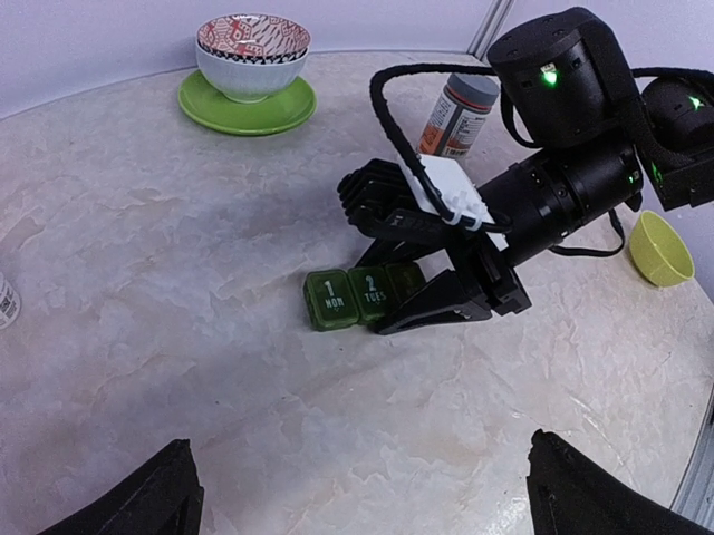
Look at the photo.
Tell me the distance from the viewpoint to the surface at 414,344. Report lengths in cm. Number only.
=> 28.2
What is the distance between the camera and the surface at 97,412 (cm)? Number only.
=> 19.1
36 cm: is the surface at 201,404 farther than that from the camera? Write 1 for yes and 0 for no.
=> 0
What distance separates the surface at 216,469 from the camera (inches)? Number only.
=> 7.7
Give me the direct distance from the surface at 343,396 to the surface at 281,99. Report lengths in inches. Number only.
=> 12.7
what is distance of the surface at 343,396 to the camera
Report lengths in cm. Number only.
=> 24.6
